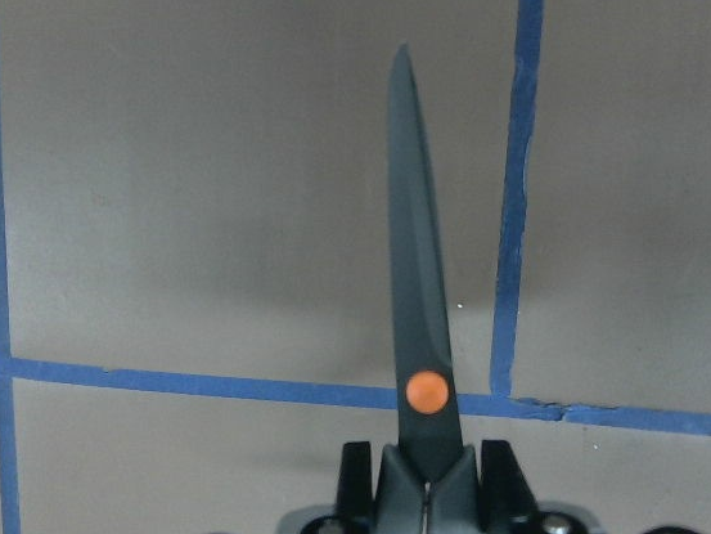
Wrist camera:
Is distance camera to the surface at (88, 122) smaller than 600 mm? True or false?
True.
Not the pixel distance, the real one: how far is the surface at (305, 85) from the surface at (603, 148) in mm? Number only.
125
What's the distance from my viewpoint to the surface at (34, 444) in mm? Number only.
305
Estimate the distance between the camera and the surface at (682, 342). Report lengths in mm. Number only.
247
I want to know how far the surface at (604, 496) is from the camera. Report lengths in mm. Number only.
264
